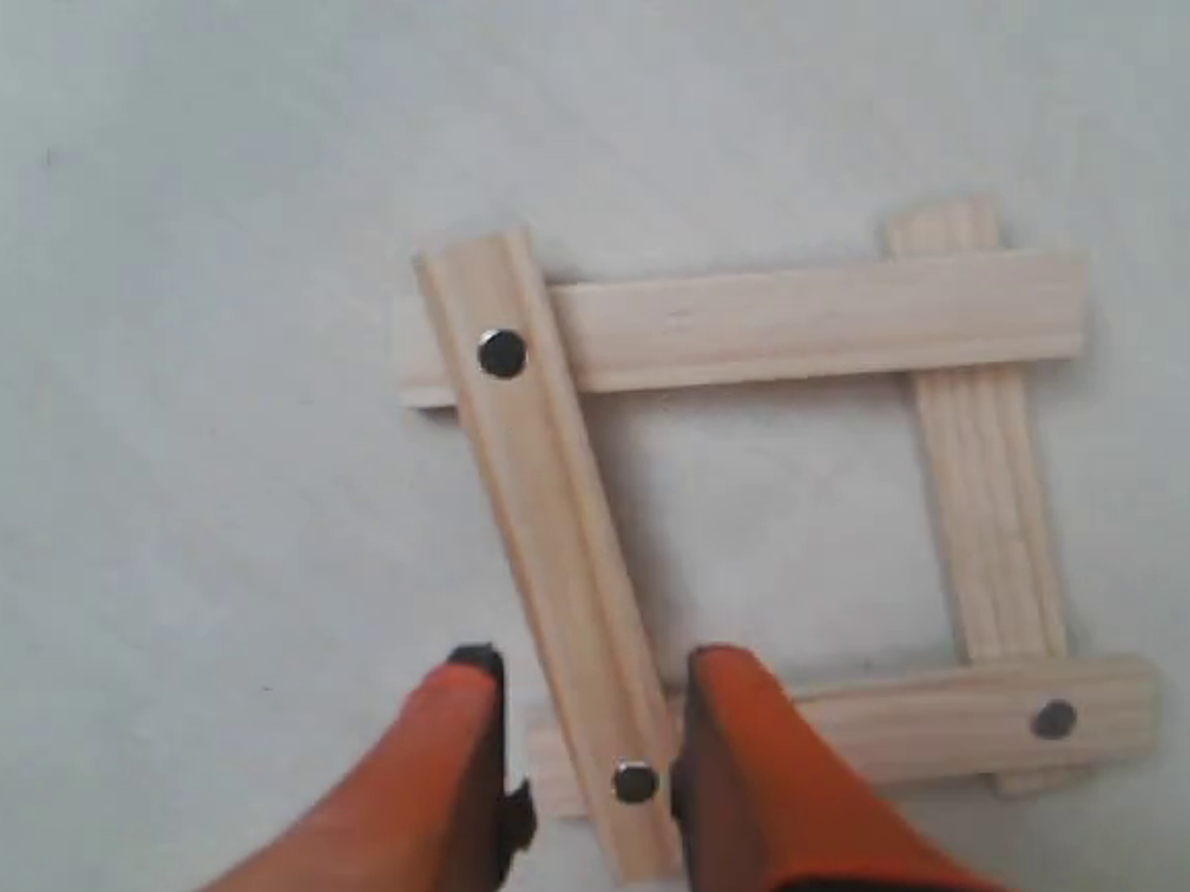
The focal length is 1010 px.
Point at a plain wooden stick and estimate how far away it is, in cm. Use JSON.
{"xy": [1006, 307], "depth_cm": 16.1}
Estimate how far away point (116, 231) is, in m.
0.154
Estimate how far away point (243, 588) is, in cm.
16.6
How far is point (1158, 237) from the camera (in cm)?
17.8
